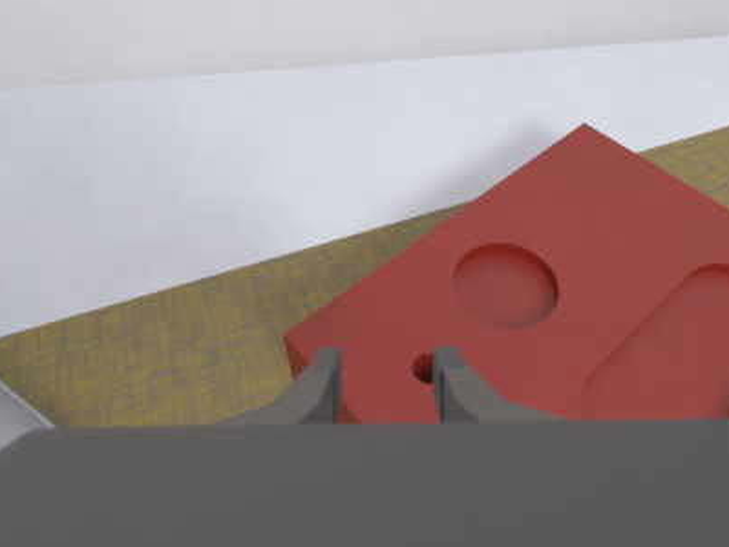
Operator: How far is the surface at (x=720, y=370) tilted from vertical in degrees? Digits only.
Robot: 90
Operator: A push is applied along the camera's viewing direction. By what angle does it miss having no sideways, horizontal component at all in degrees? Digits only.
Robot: 36
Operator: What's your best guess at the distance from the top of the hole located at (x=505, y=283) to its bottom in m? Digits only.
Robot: 0.007
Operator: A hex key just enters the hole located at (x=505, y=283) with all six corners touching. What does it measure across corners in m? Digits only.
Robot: 0.046
